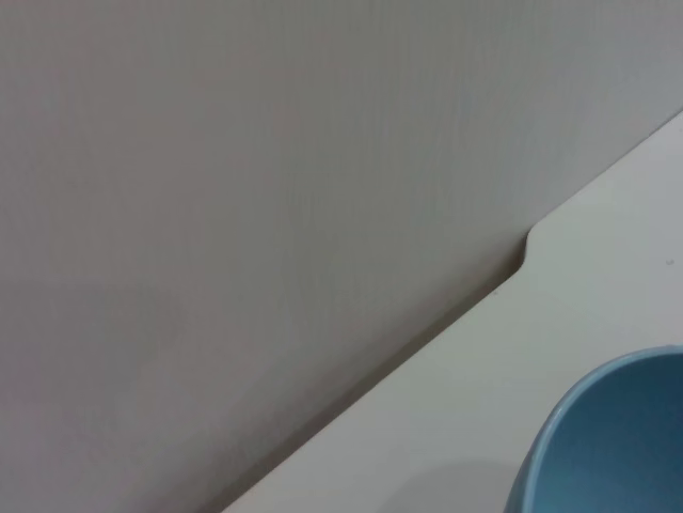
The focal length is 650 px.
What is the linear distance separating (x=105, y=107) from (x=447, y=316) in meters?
0.348

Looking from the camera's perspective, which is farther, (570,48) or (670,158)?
(670,158)

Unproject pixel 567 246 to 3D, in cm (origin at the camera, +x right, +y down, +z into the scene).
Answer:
(18.8, -1.1, 52.7)

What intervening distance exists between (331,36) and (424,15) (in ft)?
0.202

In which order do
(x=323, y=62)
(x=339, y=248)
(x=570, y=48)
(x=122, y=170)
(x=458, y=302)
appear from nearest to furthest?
(x=122, y=170) < (x=323, y=62) < (x=339, y=248) < (x=570, y=48) < (x=458, y=302)

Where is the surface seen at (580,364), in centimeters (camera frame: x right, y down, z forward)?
(16.5, 7.1, 44.0)

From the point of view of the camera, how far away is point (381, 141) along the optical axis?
0.354 meters

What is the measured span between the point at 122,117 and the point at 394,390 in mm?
266

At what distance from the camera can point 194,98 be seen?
10.22 inches

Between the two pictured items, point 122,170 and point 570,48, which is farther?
point 570,48

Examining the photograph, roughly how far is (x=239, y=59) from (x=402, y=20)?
96 millimetres

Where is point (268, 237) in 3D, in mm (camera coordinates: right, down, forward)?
(-34, -11, 330)

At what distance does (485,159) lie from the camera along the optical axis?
1.446 feet

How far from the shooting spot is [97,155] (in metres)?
0.244

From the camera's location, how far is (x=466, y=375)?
1.443ft

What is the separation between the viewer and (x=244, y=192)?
303 millimetres

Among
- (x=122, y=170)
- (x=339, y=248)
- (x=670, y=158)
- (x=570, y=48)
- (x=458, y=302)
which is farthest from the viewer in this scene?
(x=670, y=158)

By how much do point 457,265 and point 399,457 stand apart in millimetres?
157

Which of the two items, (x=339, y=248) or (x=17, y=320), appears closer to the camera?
(x=17, y=320)

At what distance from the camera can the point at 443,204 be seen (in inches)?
17.00

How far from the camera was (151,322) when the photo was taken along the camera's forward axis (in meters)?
0.305

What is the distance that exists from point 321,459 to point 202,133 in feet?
0.735

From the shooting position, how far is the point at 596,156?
0.568 m
